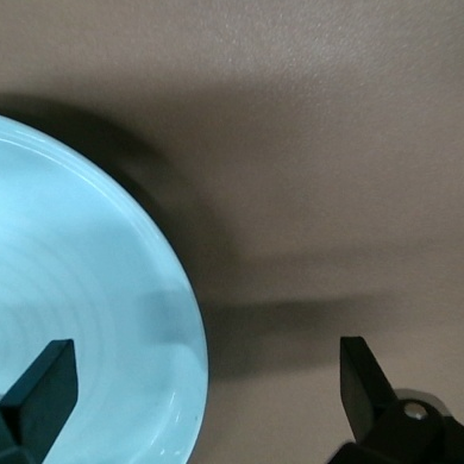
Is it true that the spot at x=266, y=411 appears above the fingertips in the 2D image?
nope
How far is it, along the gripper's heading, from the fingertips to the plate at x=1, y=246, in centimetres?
0.7 centimetres
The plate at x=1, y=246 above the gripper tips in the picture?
yep
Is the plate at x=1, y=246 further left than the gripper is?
yep
